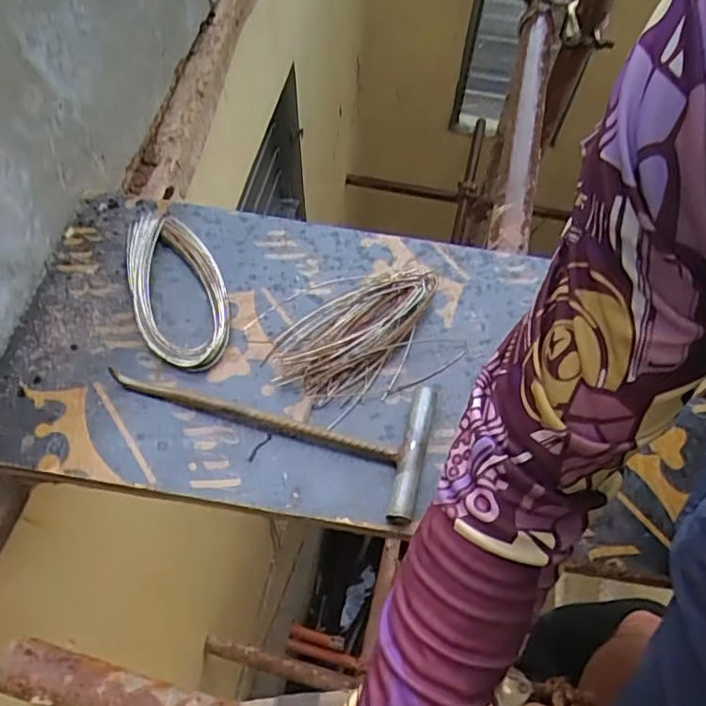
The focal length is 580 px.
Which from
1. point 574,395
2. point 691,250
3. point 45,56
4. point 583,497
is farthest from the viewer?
point 45,56

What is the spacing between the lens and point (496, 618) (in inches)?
12.86

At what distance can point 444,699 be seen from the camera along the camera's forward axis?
1.060ft

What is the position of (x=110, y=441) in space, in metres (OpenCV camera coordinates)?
(-0.207, 0.076, 0.494)

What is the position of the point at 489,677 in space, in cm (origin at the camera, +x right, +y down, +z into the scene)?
(7.9, 18.7, 33.2)

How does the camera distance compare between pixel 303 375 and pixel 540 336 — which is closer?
pixel 540 336

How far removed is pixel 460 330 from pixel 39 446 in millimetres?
391

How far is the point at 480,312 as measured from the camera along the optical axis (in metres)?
0.57

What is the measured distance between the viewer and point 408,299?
1.777 ft

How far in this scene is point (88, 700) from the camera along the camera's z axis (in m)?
0.50

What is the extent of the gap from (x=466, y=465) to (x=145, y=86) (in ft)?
2.13

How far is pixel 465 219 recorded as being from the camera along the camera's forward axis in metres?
2.57

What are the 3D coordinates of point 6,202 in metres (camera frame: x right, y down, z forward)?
(-0.320, -0.139, 0.532)

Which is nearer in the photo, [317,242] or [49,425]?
[49,425]

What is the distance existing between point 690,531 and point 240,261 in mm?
459

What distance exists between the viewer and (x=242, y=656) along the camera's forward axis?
171.4 cm

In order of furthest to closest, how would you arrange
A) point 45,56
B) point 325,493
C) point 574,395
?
point 45,56 > point 325,493 > point 574,395

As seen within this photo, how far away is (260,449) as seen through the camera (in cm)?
49.5

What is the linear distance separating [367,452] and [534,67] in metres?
0.65

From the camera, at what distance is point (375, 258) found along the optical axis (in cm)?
60.0

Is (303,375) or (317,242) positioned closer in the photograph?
(303,375)

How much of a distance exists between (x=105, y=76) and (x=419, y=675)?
644 mm

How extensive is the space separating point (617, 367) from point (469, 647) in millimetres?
178
